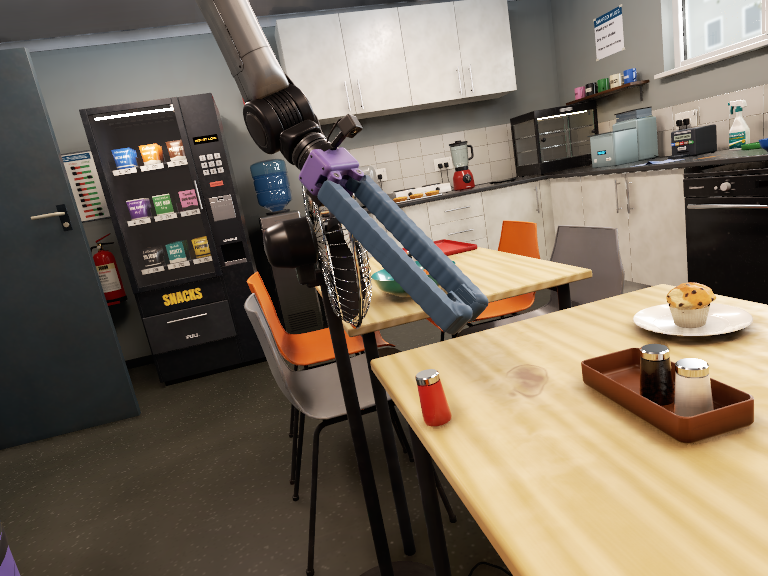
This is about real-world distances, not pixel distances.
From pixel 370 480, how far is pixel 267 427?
1402 mm

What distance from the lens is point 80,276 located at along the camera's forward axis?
8.714 feet

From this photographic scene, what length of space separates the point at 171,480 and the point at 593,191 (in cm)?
306.6

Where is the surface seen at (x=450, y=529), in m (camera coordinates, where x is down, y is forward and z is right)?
(0.755, 1.522, 0.208)

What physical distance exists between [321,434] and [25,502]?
1316mm

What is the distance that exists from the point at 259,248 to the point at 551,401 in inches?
138.79

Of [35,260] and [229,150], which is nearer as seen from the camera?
[35,260]

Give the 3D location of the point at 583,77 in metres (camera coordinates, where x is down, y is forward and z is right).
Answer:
(-1.747, 4.036, 1.655)

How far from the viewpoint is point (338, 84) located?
141.40 inches

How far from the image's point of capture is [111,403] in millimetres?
2807

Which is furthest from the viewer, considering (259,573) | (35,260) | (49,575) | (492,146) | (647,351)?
(492,146)

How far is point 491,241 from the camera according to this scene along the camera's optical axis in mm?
3826

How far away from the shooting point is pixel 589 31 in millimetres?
3856

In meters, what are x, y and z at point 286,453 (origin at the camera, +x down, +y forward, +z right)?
(0.732, 2.150, -0.431)

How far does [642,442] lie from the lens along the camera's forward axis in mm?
568

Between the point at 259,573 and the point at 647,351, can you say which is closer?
the point at 647,351

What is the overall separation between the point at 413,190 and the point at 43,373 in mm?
2693

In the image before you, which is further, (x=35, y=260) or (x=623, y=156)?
(x=623, y=156)

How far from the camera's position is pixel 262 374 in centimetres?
318.9

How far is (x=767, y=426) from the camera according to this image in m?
0.556

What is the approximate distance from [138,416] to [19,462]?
58.2 cm

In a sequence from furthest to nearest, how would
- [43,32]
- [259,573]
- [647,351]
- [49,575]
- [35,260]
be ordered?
[43,32] > [35,260] > [49,575] > [259,573] > [647,351]

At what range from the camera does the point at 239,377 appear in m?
3.210
